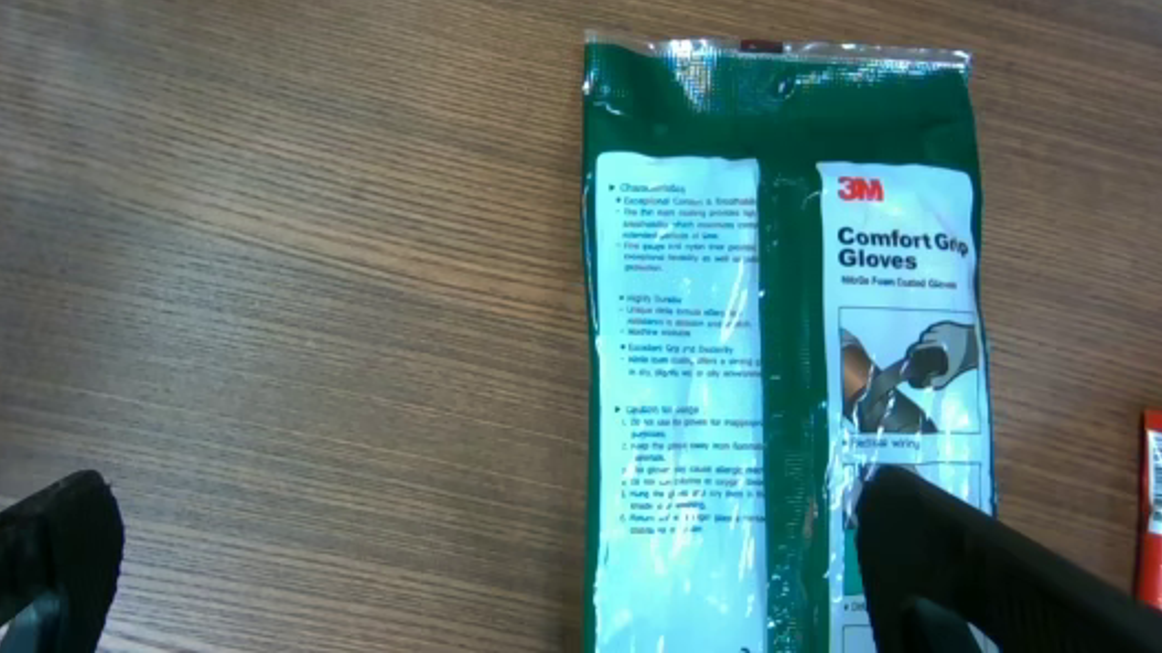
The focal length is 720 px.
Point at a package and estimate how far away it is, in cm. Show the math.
Location: (783, 197)
Endpoints: (594, 343), (982, 341)
Size in pixels = sqrt((982 - 594)^2 + (343 - 341)^2) = 388 px
Physical size ≈ 12.7 cm
Distance from the camera = focal length * physical size / size in pixels = 720 * 12.7 / 388 = 23.6 cm
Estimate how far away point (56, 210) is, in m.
0.230
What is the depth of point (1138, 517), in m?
0.237
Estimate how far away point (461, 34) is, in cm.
24.5
